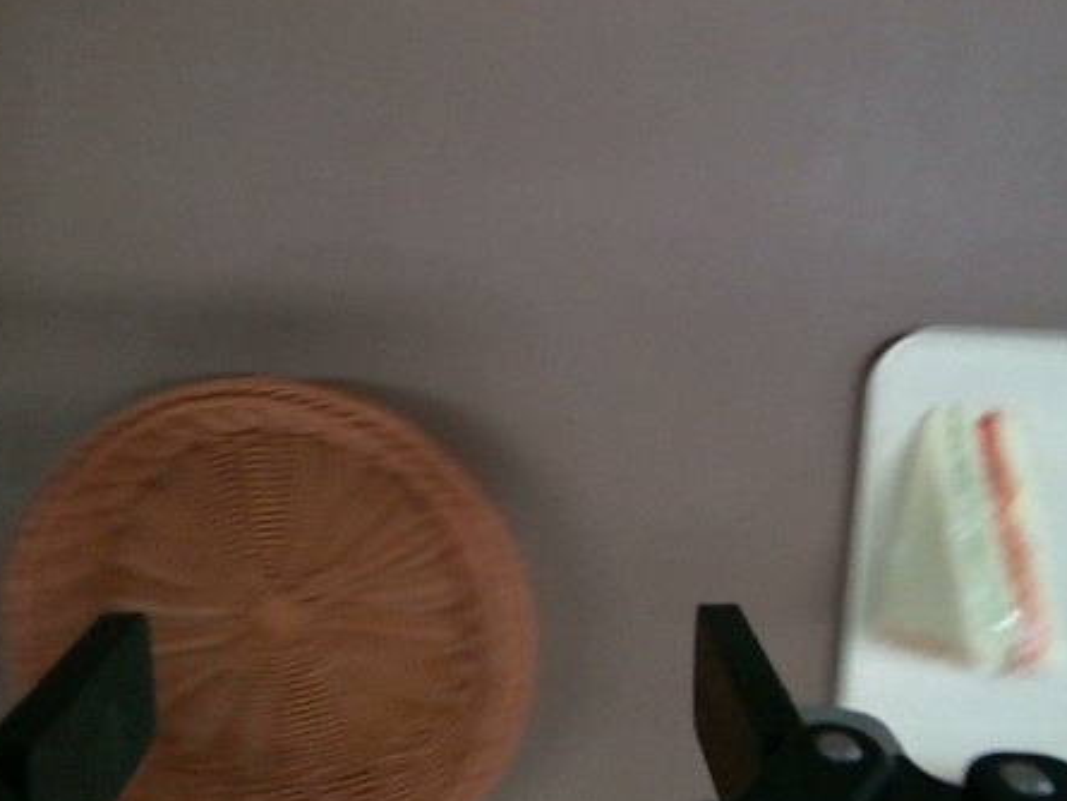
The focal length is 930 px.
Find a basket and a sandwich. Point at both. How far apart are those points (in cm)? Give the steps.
Basket: pixel (288, 607), depth ≈ 54.4 cm
Sandwich: pixel (965, 543), depth ≈ 53.9 cm
Offset in the image plane ≈ 39.7 cm
Depth offset = 54.4 - 53.9 = 0.5 cm
Total distance = √(offset in the image plane² + depth offset²) = √(39.7² + 0.5²) = 39.7 cm
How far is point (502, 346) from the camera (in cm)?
53.7
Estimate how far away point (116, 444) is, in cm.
49.4
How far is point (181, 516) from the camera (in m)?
0.539
